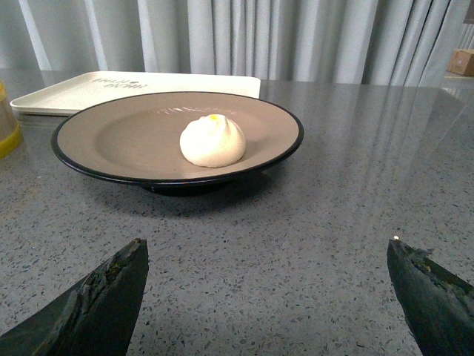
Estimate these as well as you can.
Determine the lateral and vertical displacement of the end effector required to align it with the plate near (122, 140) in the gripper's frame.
124 mm left, then 42 mm down

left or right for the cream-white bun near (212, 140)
Left

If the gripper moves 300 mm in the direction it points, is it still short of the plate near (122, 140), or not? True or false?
False

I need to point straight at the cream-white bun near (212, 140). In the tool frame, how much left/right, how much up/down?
29 mm left, then 24 mm down

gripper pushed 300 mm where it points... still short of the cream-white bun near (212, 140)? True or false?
False

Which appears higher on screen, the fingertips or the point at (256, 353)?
The fingertips

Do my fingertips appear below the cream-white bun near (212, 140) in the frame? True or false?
True

